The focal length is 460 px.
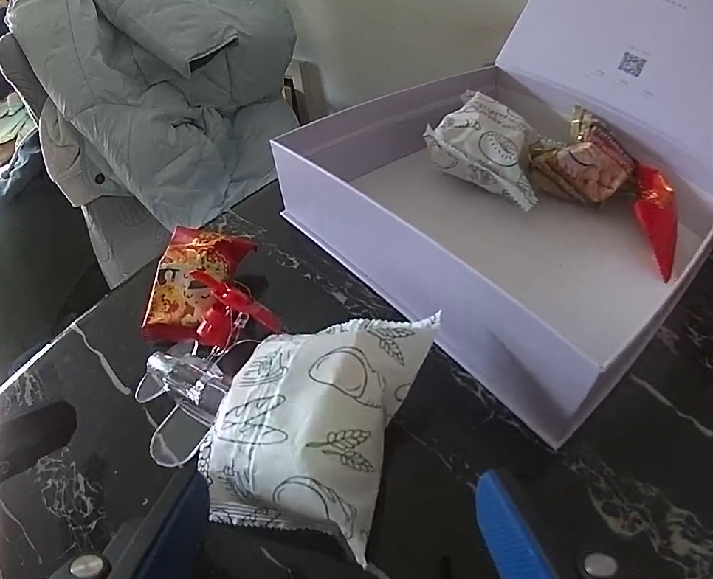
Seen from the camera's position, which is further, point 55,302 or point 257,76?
point 55,302

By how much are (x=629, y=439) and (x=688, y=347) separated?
0.260ft

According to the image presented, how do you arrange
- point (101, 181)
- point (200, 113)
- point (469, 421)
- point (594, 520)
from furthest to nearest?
point (200, 113) → point (101, 181) → point (469, 421) → point (594, 520)

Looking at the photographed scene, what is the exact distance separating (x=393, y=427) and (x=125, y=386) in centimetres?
14.4

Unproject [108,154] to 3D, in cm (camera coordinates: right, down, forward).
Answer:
(-35.8, -21.0, 57.7)

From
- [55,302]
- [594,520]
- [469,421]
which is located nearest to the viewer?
[594,520]

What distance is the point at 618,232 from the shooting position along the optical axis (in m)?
0.268

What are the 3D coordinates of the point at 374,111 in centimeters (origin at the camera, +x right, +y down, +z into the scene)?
(1.3, -12.5, 30.0)

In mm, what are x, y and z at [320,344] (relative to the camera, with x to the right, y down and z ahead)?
(-13, 20, 168)

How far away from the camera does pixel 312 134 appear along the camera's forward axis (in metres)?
0.279

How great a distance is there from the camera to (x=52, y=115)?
0.569 meters

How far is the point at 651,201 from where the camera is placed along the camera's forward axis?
0.744 ft

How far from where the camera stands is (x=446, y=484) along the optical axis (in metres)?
0.172

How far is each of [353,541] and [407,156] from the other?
0.286m

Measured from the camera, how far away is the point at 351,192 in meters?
0.217

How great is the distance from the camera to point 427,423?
192 mm

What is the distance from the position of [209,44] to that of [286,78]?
0.278m

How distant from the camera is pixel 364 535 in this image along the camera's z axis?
0.128 meters

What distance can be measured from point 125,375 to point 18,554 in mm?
118

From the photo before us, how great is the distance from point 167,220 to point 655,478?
2.184 ft

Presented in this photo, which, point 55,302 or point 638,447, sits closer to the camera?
point 638,447

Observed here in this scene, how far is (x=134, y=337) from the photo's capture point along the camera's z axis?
0.799 feet
